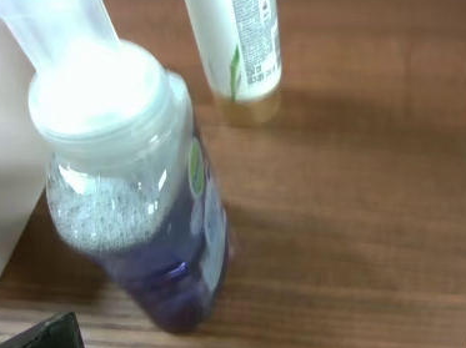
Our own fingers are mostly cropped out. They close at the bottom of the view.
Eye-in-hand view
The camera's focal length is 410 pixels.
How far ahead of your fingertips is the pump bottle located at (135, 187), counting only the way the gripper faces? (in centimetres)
Approximately 4.4 centimetres.
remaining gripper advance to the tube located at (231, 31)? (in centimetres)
16.4 centimetres more.
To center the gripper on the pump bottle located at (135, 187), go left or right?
That's left.
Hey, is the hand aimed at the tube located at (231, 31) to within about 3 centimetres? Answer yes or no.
no
